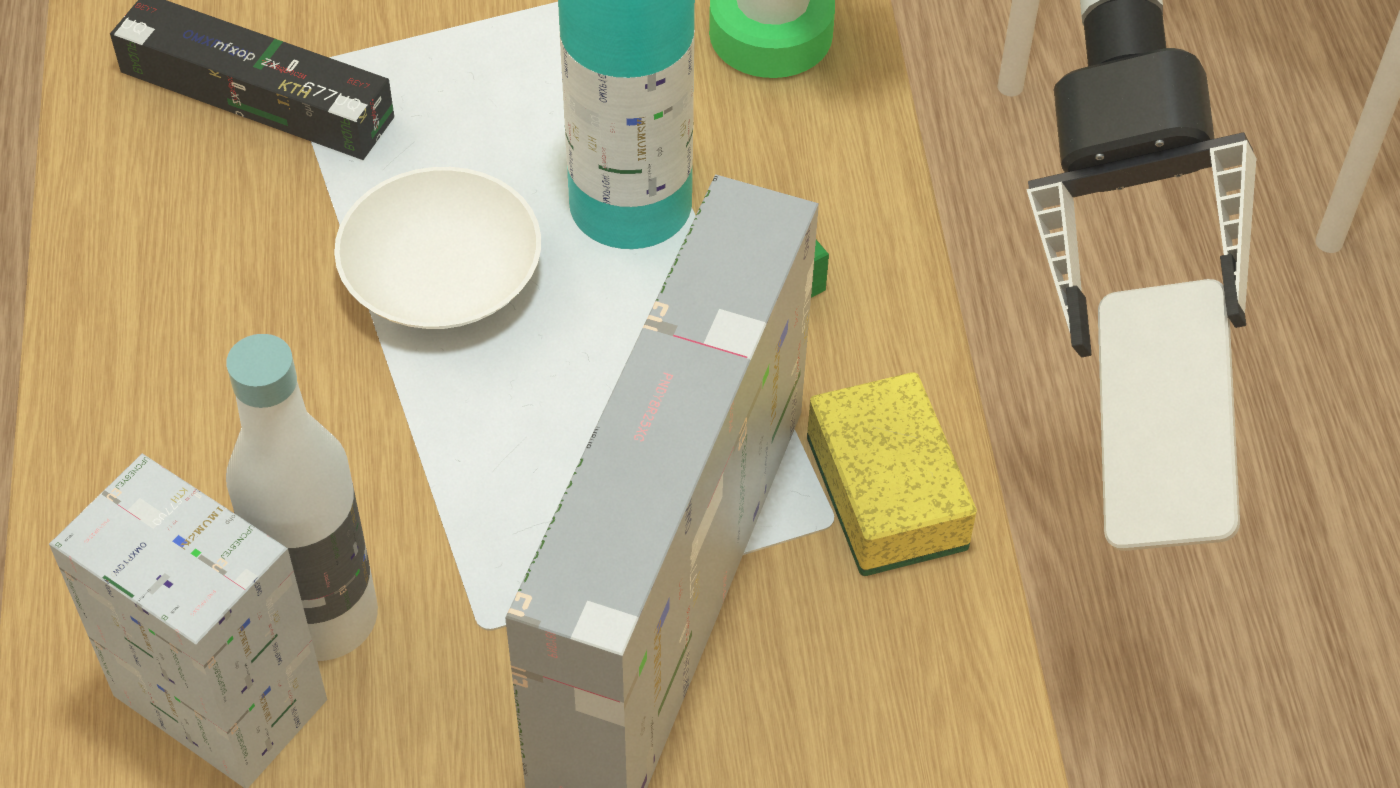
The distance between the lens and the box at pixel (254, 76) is 1.4m.
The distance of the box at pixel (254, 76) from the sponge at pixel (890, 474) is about 0.5m.
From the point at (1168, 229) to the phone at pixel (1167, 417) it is 1.2m.
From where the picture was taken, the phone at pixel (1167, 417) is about 1.2m away.
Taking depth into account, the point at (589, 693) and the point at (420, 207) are 0.4m apart.
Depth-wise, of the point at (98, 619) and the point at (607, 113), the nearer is the point at (98, 619).
